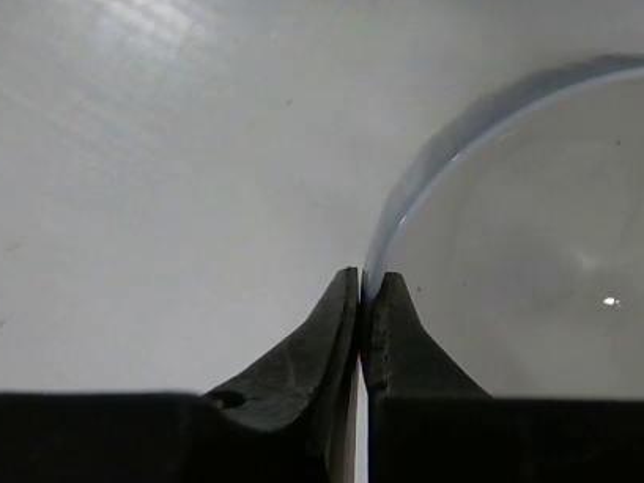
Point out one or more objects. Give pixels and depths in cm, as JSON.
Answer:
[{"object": "white bowl", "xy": [633, 260], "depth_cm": 17.7}]

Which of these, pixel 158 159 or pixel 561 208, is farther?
pixel 158 159

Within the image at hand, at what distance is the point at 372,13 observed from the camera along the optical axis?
0.167m

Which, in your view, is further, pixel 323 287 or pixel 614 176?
pixel 323 287

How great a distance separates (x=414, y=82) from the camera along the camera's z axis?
17.6 centimetres

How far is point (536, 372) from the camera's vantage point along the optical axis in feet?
0.600

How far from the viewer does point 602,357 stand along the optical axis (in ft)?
0.591

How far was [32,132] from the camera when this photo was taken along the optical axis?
19.4cm

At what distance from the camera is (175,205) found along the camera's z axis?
20.3 cm

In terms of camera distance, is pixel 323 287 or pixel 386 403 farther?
pixel 323 287

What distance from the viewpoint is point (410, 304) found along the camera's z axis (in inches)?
4.62

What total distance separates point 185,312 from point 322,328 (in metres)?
0.128

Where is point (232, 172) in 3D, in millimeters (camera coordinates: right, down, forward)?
(-27, -22, 195)

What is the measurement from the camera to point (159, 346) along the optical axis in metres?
0.232

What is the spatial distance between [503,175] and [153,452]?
154 mm

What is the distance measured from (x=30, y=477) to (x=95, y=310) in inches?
7.97

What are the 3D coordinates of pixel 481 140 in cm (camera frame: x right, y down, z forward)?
(4.4, -2.8, 16.8)

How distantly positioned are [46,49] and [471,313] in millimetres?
144
